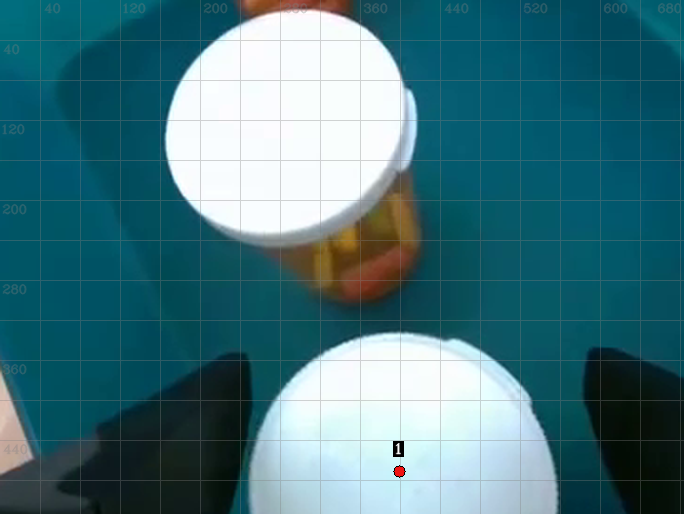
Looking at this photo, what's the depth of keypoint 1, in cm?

8.3 centimeters

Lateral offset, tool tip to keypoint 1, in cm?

left by 0.4 centimeters

